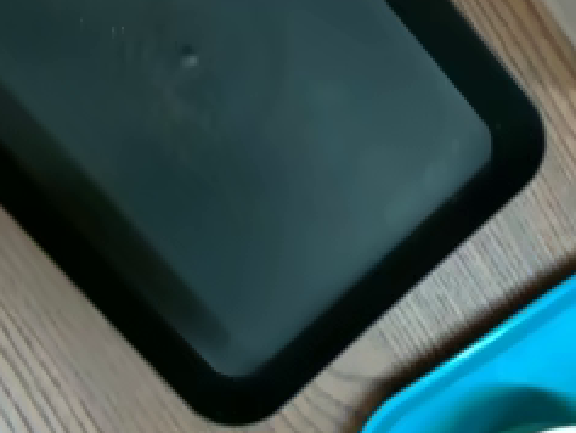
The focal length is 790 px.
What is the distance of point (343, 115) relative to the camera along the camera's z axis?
0.35m

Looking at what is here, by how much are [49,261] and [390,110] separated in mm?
162

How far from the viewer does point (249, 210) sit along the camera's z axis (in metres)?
0.35

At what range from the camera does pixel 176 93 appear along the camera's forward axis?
35.1 cm

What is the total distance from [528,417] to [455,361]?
1.96 inches

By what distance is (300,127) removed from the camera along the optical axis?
1.163 ft

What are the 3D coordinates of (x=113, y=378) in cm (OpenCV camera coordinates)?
(-7.5, 7.0, 35.5)

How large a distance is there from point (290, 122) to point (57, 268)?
0.12 m

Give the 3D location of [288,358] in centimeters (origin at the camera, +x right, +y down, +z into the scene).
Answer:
(0.1, 6.4, 35.7)

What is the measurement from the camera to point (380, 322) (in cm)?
36.0

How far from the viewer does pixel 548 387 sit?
364 millimetres

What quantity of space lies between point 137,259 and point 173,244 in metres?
0.02

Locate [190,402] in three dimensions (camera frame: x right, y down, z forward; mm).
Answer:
(-41, 82, 354)

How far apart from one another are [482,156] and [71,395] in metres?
0.21

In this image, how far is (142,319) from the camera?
0.35 meters

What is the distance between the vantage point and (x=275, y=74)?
0.35 m

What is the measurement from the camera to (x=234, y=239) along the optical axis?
0.35 m

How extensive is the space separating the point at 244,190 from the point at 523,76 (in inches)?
5.51
